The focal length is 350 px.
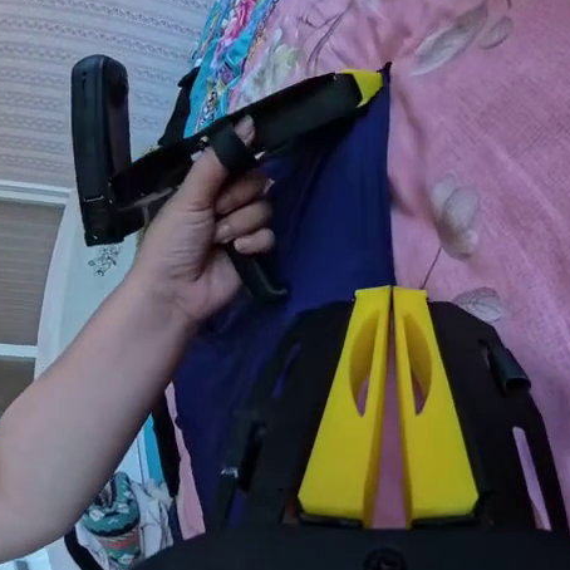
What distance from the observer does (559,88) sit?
9.5 cm

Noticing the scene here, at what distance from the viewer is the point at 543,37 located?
0.100m

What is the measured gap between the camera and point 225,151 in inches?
7.46

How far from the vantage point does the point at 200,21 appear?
1.400 m

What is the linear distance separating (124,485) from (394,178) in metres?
1.120

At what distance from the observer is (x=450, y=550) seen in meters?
0.040

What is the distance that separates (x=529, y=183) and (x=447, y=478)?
11.1 centimetres

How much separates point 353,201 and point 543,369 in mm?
141

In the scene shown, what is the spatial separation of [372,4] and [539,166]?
21.0 cm

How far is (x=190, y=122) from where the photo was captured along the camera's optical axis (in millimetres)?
1065

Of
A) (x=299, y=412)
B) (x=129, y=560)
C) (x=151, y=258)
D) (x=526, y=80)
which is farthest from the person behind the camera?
(x=129, y=560)

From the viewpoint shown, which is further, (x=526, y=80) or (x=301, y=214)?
(x=301, y=214)

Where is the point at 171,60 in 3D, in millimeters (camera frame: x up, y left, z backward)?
(1074, 622, -1537)

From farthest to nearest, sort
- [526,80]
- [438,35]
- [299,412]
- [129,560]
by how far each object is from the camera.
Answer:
1. [129,560]
2. [438,35]
3. [526,80]
4. [299,412]

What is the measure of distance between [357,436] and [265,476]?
2.1 cm

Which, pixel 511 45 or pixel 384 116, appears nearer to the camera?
pixel 511 45

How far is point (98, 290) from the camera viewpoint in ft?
5.524

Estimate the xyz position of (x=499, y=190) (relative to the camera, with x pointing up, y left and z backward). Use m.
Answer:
(0.040, -0.084, -0.120)

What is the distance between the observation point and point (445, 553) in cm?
4.0

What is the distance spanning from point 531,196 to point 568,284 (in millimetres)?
38

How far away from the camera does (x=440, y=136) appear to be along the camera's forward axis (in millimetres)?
152

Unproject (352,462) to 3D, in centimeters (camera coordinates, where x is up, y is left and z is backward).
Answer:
(-3.6, -1.2, -6.4)

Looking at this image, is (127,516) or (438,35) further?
(127,516)
